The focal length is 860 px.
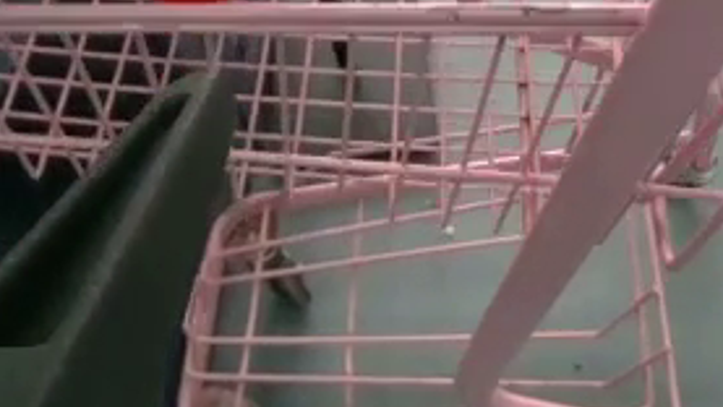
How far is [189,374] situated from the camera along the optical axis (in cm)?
90.1

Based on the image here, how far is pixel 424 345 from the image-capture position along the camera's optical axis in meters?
0.95

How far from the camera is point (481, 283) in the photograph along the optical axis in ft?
3.27

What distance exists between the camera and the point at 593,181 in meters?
0.29

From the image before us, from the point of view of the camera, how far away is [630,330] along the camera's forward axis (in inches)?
37.70

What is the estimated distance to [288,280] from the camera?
3.183 ft

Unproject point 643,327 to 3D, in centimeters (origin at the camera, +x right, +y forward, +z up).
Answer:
(31.5, 93.4, -13.9)

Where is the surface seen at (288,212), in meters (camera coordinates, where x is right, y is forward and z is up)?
(-0.082, 1.045, -0.009)

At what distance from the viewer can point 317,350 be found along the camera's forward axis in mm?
942

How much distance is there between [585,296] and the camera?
98.7 cm

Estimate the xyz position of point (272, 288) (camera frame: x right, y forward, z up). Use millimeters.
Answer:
(-91, 968, -91)

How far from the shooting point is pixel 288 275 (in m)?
0.97
